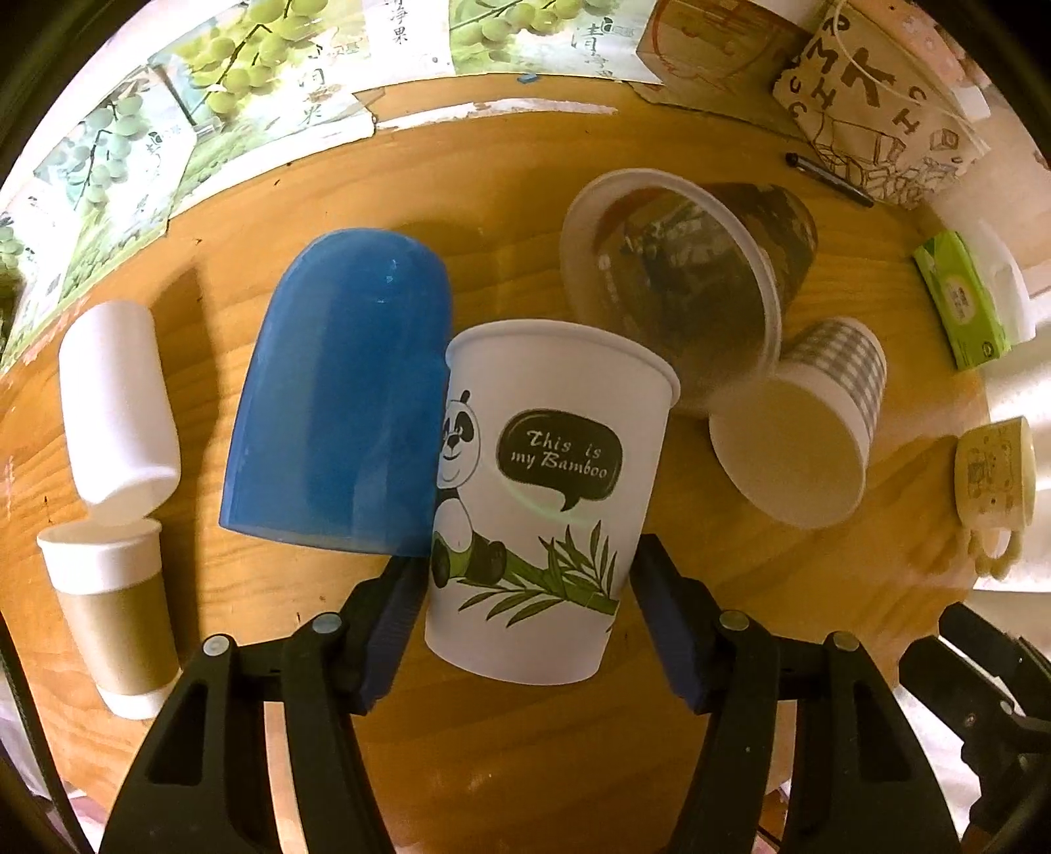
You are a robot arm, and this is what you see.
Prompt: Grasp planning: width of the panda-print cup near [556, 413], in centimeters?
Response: Approx. 5.2 centimeters

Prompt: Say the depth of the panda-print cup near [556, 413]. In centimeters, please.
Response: Approx. 8.8 centimeters

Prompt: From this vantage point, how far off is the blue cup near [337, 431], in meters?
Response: Approx. 0.100 meters

